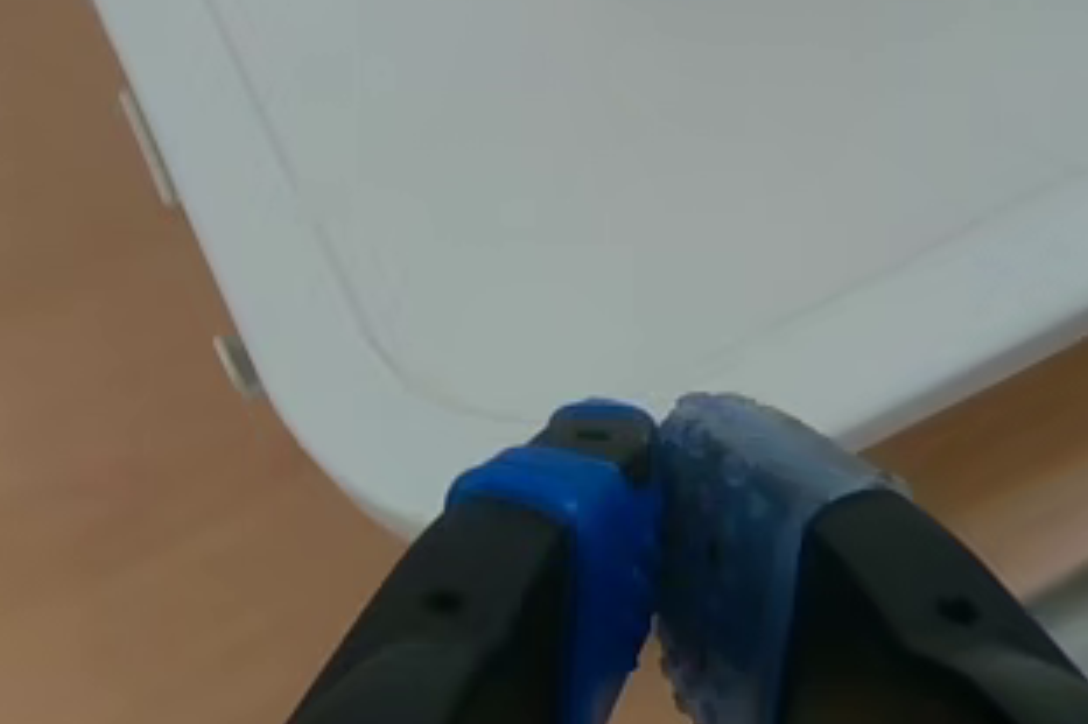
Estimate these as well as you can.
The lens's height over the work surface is 46.4cm.
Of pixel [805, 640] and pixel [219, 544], pixel [805, 640] is higher.
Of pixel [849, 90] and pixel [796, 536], pixel [796, 536] is higher.
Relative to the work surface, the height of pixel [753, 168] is 22.6cm.
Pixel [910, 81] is 22.5cm above the work surface.
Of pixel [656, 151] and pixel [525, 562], pixel [525, 562] is higher.
